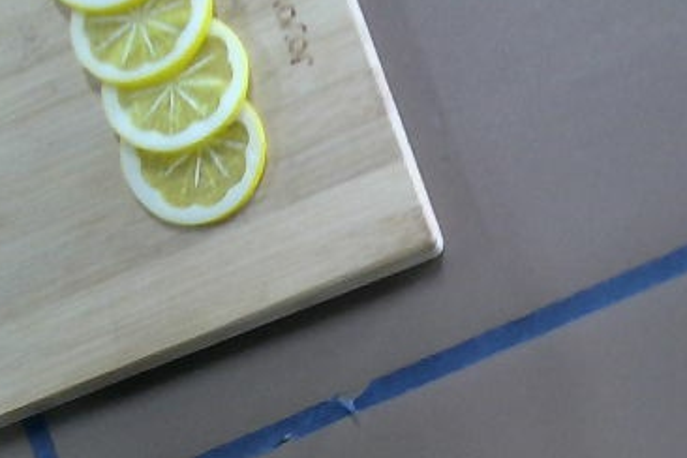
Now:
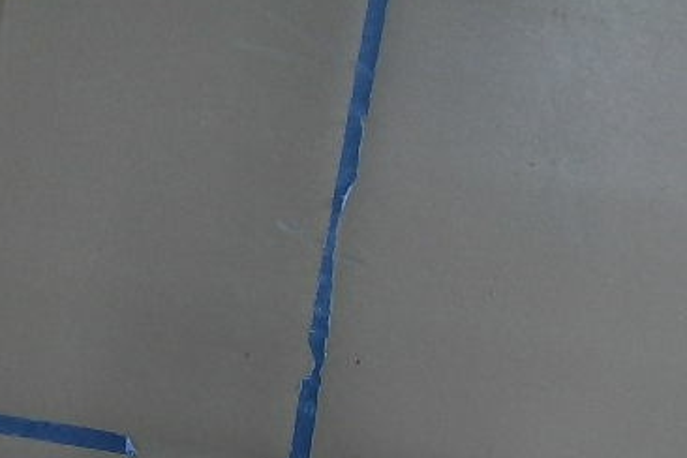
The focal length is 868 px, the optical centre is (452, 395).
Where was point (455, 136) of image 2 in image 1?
out of view
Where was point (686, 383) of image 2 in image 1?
out of view
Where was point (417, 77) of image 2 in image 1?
out of view
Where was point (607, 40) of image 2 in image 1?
out of view
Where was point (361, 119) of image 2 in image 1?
out of view
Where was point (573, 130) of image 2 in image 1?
out of view
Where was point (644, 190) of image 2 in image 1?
out of view
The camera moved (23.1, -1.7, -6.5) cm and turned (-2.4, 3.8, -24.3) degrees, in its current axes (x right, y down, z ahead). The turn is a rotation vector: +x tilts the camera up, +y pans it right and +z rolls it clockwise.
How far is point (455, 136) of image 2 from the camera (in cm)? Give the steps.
Match in image 1: out of view, so can't triangulate
Estimated depth: about 43.0 cm
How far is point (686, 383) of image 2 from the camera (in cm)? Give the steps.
Match in image 1: out of view, so can't triangulate
Estimated depth: about 42.5 cm
